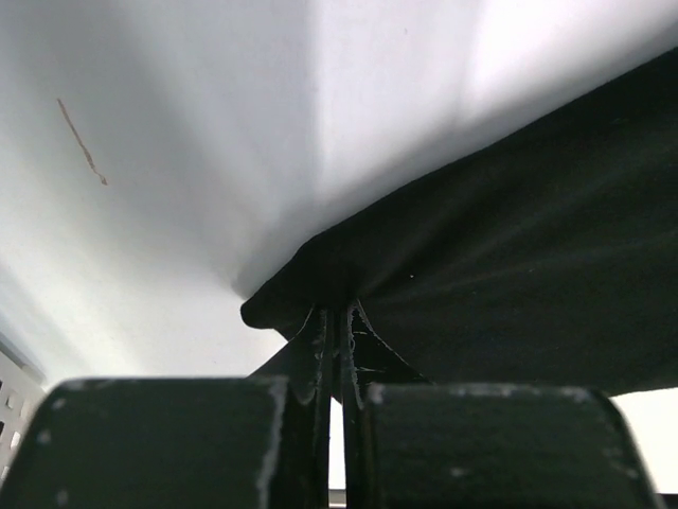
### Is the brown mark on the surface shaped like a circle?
No, it's a thin line.

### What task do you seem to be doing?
I seem to be gripping a piece of dark fabric, perhaps to move or fold it.

### How far does the camera sit from the surface at 441,240 (cm)? Roughly is fine. Just the number.
13

### Camera-wise, the surface at 426,318 or the black cloth at 477,255, which is closer?
black cloth at 477,255

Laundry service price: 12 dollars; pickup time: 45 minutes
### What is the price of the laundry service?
12 dollars

### Which is nearer to the camera, would you say: the surface at 145,196 or the surface at 112,79?
surface at 112,79

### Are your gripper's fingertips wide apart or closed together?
Closed together, or nearly so.

